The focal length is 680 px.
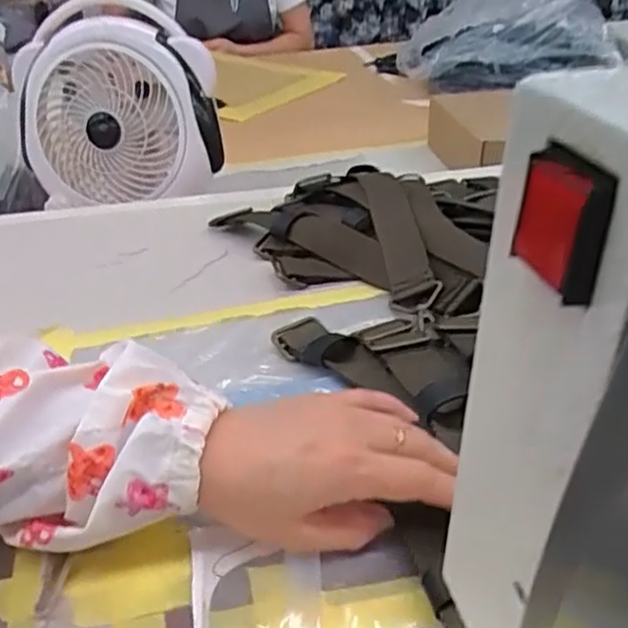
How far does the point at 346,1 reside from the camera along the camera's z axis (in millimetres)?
2318

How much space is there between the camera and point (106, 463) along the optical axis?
287mm

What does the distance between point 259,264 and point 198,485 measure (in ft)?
1.062

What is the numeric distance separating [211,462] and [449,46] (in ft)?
3.571

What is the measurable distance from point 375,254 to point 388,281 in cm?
3.1

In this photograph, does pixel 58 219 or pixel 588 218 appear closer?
pixel 588 218

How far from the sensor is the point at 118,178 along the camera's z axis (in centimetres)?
79.0

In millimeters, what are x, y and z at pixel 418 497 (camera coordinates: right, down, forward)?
(46, 81, 300)

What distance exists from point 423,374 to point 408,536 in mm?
119

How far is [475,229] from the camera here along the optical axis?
1.848 ft

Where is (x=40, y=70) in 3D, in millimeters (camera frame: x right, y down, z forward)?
(-316, -280, 780)

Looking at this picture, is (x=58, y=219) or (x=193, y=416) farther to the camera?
(x=58, y=219)

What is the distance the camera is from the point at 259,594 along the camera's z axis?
0.300m

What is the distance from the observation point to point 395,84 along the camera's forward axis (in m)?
1.404

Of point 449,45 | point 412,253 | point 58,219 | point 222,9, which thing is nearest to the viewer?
point 412,253

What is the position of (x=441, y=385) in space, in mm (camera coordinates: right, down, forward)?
(73, 41, 391)

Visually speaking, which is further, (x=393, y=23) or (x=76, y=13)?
(x=393, y=23)

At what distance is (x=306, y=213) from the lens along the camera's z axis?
0.622 m

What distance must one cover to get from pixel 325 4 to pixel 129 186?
179.7 centimetres

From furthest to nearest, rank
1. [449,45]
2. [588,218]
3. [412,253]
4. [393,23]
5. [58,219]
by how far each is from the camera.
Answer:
[393,23], [449,45], [58,219], [412,253], [588,218]

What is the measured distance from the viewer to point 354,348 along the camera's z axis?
0.448m

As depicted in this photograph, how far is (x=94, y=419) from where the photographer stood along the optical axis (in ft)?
0.945

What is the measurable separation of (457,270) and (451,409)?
0.170 meters
